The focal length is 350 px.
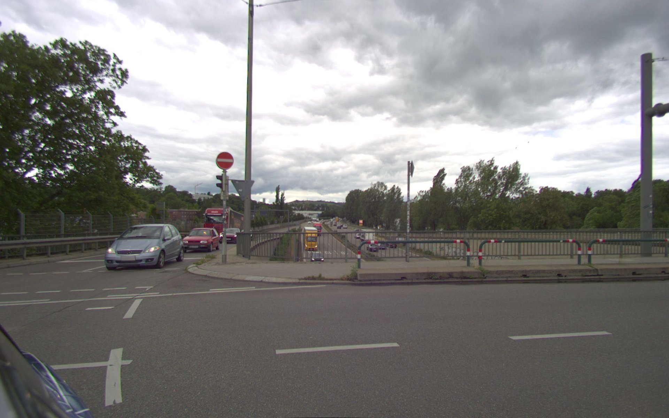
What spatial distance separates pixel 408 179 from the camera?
450 inches

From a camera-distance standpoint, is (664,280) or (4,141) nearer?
(664,280)

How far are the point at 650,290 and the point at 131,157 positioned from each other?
3209 cm

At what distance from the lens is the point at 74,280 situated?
9560 millimetres

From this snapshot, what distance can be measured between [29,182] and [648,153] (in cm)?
2976

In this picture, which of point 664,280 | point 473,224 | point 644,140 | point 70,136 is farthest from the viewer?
point 473,224

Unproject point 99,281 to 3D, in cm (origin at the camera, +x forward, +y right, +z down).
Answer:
(923, -611, 191)

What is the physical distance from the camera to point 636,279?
9371 millimetres

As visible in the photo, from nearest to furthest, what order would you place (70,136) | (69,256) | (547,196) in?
(69,256) < (70,136) < (547,196)

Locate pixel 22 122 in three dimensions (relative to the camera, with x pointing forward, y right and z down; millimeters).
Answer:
(17934, -15803, -4258)

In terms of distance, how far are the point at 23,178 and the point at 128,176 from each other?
356 inches

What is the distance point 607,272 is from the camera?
929cm

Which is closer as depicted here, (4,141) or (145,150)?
(4,141)

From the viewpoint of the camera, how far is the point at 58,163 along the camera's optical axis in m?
21.6

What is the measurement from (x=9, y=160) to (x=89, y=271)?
14.1m

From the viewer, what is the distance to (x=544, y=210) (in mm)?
52778

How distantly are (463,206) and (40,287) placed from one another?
78.7 m

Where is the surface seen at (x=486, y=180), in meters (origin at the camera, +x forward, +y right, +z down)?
(74.47, 33.63, -5.69)

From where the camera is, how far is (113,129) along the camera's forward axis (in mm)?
27613

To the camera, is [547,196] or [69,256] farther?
[547,196]

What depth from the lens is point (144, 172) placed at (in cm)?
2968

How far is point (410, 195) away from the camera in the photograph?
1144cm

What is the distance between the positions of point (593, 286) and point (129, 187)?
3154cm
